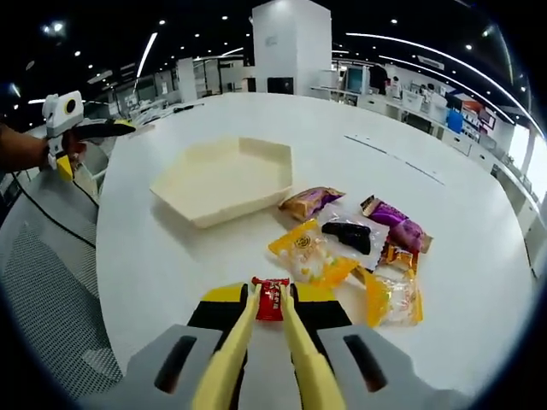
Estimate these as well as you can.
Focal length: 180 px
Q1. Depth reading at point (x=383, y=330)?
A1. 10.1 centimeters.

Q2. Camera distance of point (x=394, y=243)?
A2. 15.6 centimeters.

Q3. the depth at point (x=307, y=265)?
A3. 14.3 centimeters.

Q4. Does point (x=290, y=80) or point (x=379, y=195) sit farther from the camera?
A4. Point (x=290, y=80).

Q5. How far are point (x=379, y=195) and point (x=394, y=243) from each other?
A5. 10.3 centimeters.

Q6. What's the z-distance of point (x=255, y=79) from the camera?
A6. 280.2 centimeters.

Q7. How far from the camera would you say point (x=166, y=219) is?
A7. 21.2 centimeters.

